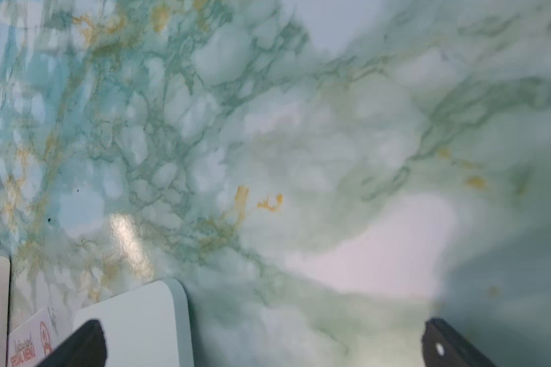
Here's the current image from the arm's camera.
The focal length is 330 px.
quick check: the flat menu near (30, 347) left or right of the tool tip
Answer: left
Up or down from the gripper's aim in the wrist cam: how far to the flat menu near (30, 347)?
Answer: Offset is 24 cm down.
